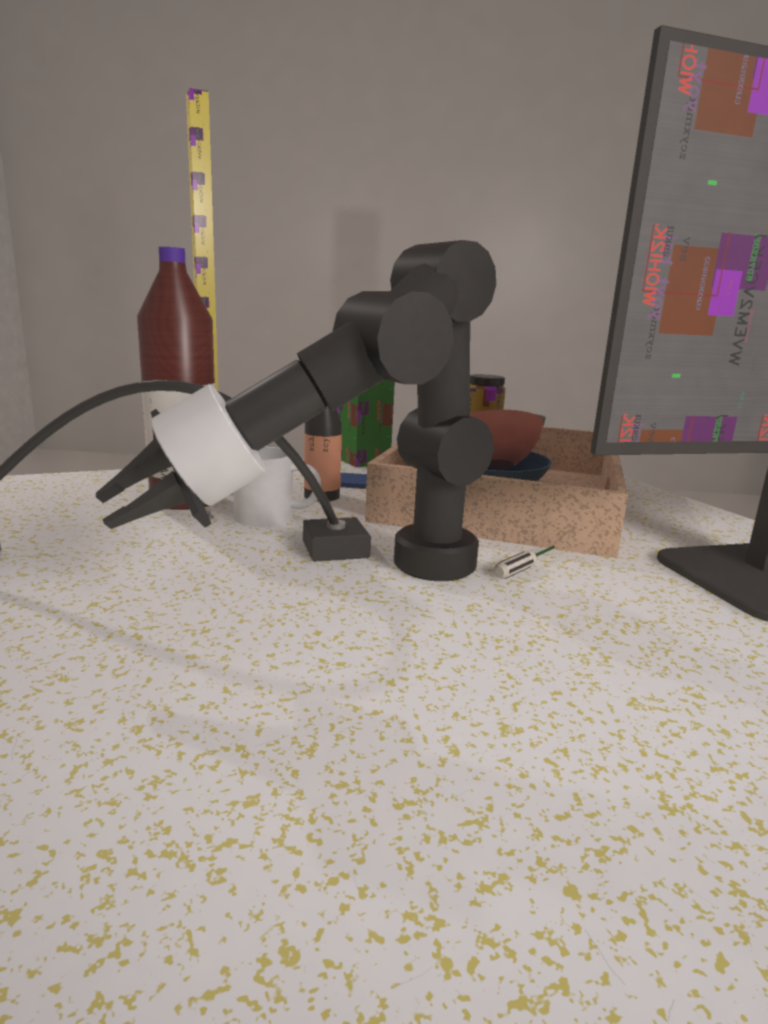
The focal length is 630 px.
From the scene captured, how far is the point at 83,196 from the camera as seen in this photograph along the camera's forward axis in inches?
138.12

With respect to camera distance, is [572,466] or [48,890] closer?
[48,890]

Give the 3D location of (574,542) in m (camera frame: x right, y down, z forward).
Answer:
(0.217, 0.035, 0.722)

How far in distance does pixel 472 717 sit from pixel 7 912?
26.9cm

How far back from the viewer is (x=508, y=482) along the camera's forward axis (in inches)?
28.52

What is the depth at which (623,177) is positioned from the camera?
3.282m

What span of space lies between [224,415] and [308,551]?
260mm

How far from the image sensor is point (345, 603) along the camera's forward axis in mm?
572

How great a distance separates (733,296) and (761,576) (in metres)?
0.290

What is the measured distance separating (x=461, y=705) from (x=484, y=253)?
373 millimetres

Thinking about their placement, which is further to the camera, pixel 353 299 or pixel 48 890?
pixel 353 299

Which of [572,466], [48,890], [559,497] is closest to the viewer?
[48,890]

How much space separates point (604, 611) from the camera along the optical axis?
1.910 feet

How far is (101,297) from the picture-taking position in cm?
366.8

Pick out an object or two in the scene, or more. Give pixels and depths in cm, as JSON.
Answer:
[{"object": "tile", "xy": [353, 480], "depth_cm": 94.7}, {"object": "bottle", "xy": [324, 451], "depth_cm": 84.1}]

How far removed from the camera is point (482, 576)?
0.646 meters

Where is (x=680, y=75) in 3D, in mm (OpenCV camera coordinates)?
(222, -327, 474)

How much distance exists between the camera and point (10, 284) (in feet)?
11.883
